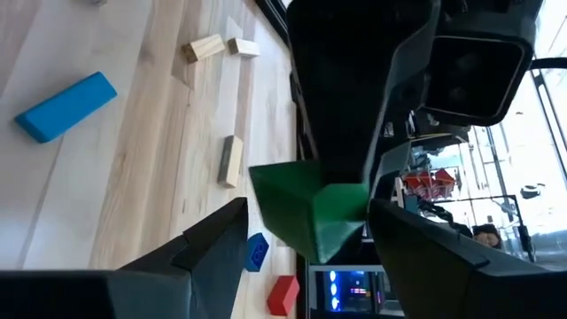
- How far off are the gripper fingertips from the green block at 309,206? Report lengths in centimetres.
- 2.3 cm
